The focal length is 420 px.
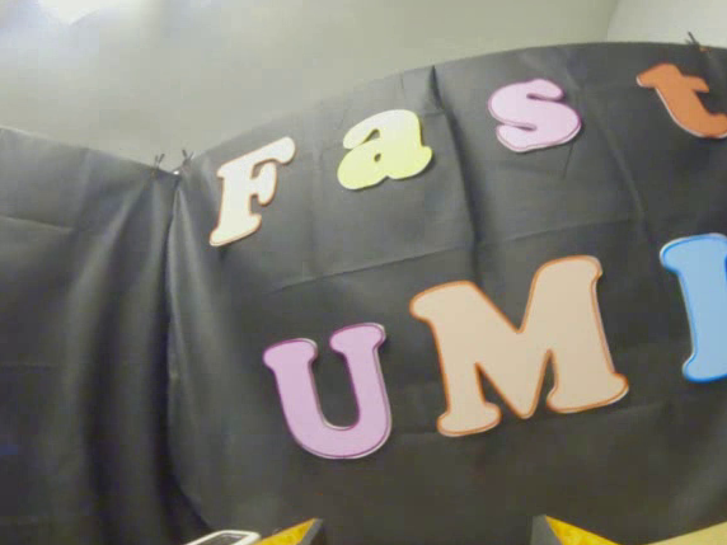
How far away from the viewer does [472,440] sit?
66.2 centimetres

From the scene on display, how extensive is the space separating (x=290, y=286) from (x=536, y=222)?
0.535m

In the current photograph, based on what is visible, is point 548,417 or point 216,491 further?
point 216,491

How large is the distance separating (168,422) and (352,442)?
0.523 m

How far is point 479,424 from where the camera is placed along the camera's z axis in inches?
26.03

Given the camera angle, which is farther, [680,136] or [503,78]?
[503,78]

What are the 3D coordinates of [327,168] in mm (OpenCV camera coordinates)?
(-94, -294, 991)

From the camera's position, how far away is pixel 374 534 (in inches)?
26.78

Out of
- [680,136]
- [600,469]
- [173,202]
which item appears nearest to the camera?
[600,469]

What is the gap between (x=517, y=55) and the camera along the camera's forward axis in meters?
0.890

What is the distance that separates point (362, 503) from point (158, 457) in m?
0.541

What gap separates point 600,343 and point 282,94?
3.909 ft

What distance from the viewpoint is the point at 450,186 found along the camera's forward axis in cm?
83.0

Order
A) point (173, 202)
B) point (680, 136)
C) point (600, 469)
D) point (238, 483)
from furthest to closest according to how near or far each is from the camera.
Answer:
point (173, 202) > point (238, 483) > point (680, 136) > point (600, 469)

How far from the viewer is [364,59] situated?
1.079 metres

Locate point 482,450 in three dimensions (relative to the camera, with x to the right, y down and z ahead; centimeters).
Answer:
(20.6, 35.7, 64.9)

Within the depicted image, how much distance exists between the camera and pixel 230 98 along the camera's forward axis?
3.971 ft

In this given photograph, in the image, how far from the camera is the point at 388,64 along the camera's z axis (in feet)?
3.554

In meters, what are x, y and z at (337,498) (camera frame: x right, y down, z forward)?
(-0.071, 0.520, 0.733)

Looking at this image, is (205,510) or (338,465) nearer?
(338,465)

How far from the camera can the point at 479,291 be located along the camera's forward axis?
728mm

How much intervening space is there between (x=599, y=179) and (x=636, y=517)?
751 mm

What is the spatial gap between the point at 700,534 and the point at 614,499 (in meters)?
0.216
